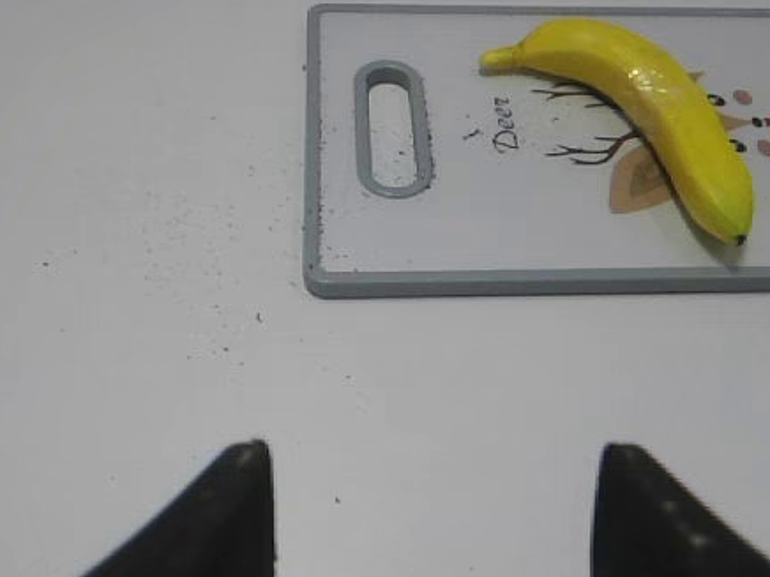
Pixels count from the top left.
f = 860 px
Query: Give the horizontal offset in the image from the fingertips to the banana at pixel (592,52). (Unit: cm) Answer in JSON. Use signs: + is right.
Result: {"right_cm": 9.3}
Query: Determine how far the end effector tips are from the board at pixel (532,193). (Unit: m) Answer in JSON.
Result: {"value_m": 0.348}
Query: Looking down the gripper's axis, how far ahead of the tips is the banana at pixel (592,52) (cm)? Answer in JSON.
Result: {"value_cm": 40.0}
